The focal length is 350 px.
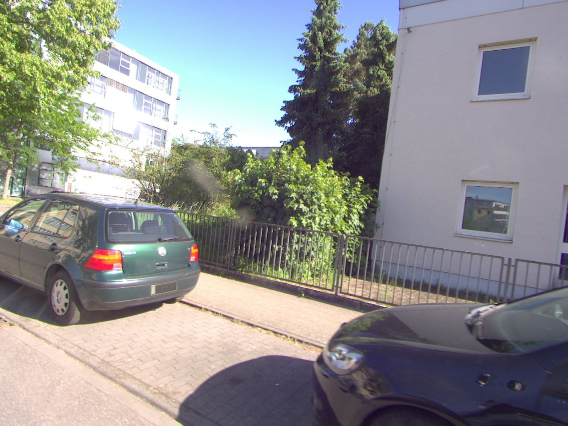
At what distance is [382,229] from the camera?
1080cm

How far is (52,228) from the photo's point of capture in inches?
182

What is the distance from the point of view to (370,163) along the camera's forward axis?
15.2 m

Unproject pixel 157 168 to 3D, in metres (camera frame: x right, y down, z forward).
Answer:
(-5.49, -1.85, 15.21)

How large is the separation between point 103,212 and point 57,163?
3426 centimetres

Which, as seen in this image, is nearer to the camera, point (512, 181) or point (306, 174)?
point (306, 174)

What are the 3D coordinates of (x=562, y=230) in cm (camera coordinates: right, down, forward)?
(695, 43, 875)

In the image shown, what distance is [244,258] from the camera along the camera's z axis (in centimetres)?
767

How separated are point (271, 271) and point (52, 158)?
32747 mm

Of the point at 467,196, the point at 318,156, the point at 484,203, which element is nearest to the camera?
the point at 467,196

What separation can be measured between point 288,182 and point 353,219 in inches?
113

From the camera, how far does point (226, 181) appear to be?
20.1m

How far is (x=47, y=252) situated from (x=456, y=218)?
948 cm

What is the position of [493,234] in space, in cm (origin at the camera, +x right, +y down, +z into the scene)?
(560, 55, 935)

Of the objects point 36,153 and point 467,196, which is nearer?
point 467,196

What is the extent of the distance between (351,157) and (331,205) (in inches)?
316

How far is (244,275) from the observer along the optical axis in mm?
7185

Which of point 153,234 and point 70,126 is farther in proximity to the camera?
point 70,126

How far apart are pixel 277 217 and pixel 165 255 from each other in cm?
337

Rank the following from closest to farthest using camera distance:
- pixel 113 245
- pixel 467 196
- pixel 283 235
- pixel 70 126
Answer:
pixel 113 245
pixel 283 235
pixel 467 196
pixel 70 126

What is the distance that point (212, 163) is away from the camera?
21359 mm

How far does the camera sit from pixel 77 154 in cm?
3348

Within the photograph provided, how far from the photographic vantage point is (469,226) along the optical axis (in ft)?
39.0
